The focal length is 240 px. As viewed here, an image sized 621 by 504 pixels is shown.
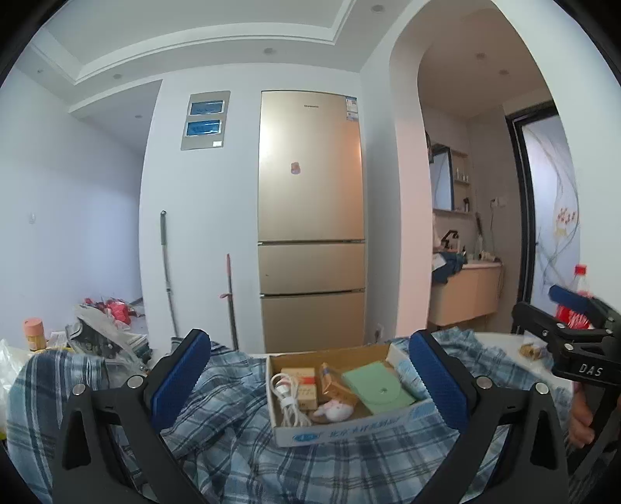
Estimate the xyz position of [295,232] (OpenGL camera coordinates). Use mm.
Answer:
(-71, 138, -1104)

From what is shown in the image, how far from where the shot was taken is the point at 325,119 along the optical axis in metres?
1.074

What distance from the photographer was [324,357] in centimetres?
40.8

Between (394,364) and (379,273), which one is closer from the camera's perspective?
(394,364)

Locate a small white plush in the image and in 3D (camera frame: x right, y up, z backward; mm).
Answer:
(335, 410), at (32, -192, -264)

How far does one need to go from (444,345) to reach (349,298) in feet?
2.518

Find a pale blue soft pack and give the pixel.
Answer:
(411,374)

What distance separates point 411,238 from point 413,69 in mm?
1216

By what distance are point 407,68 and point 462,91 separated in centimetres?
70.0

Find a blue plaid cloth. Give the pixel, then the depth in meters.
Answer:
[233, 407], 0.271 meters

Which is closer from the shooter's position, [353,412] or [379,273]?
[353,412]

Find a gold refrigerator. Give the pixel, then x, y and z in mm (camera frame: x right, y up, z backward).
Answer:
(311, 217), at (7, 207, -1111)

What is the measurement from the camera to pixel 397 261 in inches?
52.76

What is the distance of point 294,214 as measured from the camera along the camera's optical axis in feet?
3.598

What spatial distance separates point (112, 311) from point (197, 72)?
2.607m

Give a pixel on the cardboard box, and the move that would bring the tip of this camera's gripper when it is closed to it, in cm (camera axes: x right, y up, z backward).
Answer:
(351, 425), offset (4.9, -15.9, -10.0)

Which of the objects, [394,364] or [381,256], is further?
[381,256]

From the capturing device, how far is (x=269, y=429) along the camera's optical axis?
0.822 feet

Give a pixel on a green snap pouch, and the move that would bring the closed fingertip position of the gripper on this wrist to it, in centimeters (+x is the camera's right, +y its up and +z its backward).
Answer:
(379, 388), offset (9.6, -14.3, -16.1)

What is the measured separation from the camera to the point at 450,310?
139.2 cm

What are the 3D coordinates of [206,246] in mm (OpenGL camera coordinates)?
(-709, 104, -1517)

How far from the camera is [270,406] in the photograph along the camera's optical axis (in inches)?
9.98

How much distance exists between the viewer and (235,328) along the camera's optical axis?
50.27 inches
